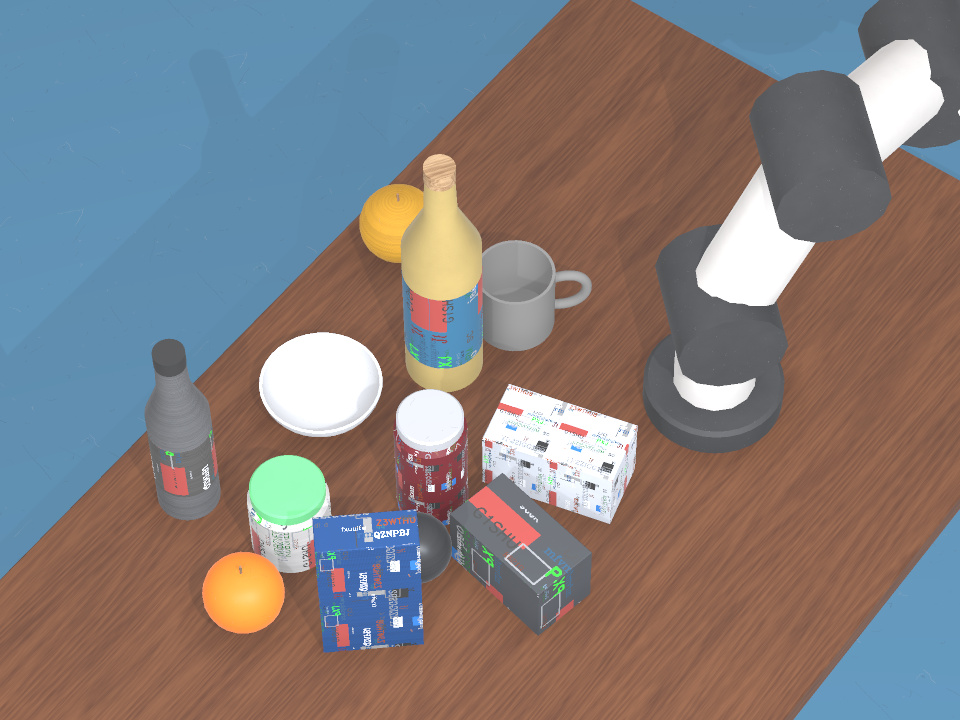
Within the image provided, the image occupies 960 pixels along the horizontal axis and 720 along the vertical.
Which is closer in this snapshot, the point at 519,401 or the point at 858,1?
the point at 519,401

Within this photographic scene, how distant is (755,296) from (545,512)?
277 millimetres

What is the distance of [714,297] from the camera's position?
288.6 cm

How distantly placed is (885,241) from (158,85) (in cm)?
139.9

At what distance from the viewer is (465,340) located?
3012mm

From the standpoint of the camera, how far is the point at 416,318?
9.799ft

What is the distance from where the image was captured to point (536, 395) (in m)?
2.977

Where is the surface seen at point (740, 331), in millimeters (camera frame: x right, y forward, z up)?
(238, 2884, 26)

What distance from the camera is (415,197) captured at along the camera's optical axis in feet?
10.244

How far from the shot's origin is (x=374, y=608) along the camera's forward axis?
2.845 m

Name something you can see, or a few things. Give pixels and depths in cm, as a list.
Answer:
- jar (431, 454): 287.7 cm

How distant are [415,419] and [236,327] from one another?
1178mm

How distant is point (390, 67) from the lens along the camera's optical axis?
168.48 inches

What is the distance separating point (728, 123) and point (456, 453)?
22.62 inches

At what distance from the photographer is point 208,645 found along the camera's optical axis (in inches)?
114.42

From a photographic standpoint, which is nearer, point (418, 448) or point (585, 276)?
point (418, 448)

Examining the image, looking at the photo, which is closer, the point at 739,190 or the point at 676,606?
the point at 676,606

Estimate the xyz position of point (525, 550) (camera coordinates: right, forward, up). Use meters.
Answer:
(0.042, 2.877, -0.174)
